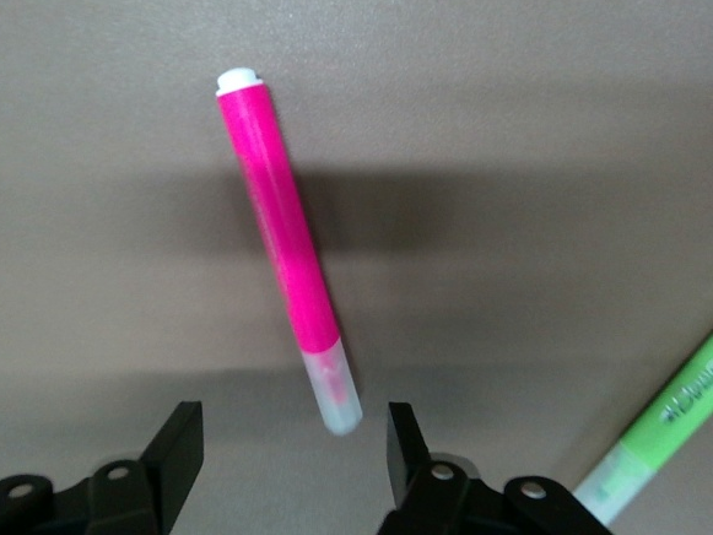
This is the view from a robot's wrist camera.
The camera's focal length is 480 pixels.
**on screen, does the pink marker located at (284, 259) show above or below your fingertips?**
above

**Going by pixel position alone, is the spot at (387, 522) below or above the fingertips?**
below

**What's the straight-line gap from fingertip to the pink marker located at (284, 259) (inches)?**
2.3

